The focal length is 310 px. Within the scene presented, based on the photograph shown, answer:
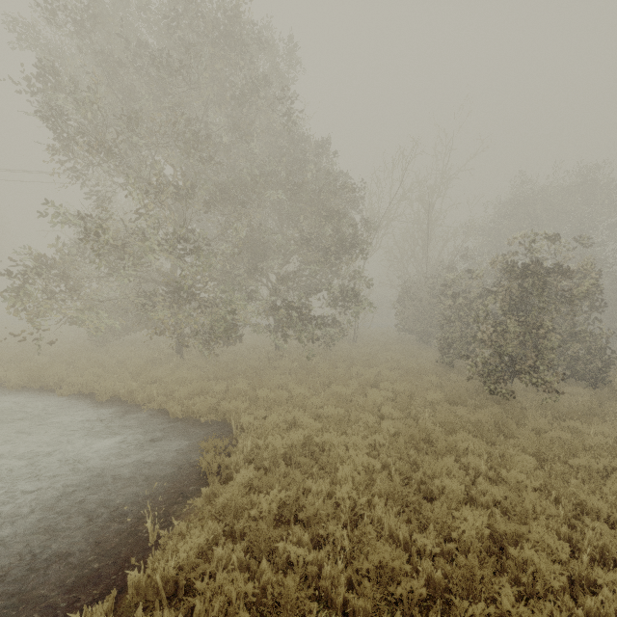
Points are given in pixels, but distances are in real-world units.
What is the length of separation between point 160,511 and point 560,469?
26.6 ft

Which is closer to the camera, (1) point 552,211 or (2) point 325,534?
(2) point 325,534

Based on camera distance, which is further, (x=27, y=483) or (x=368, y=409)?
(x=368, y=409)

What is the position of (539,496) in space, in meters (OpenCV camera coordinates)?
(4.20, 3.43, 5.62)

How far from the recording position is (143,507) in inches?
211

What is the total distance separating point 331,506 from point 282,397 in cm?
477

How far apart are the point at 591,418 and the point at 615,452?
9.70 ft

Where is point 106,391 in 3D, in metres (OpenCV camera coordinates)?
(-6.75, 2.79, 10.30)

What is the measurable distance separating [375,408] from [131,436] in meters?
6.72

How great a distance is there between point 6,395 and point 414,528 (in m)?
13.3

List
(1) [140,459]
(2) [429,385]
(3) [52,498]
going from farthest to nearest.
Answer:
(2) [429,385], (1) [140,459], (3) [52,498]

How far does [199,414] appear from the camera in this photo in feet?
30.7

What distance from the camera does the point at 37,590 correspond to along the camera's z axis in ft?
12.6

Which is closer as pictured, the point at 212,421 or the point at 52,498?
the point at 52,498

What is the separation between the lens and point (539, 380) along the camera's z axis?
30.8 ft

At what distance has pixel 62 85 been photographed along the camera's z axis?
905cm

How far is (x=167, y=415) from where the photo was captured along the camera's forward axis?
933cm

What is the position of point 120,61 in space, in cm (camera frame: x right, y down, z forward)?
(-617, -814, 1016)

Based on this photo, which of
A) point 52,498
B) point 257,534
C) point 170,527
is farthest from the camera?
point 52,498

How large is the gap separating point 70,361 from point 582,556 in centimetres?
1732

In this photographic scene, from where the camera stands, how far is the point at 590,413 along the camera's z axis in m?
9.81

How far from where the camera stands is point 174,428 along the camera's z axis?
8.49 metres

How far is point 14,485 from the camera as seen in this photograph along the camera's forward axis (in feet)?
19.6
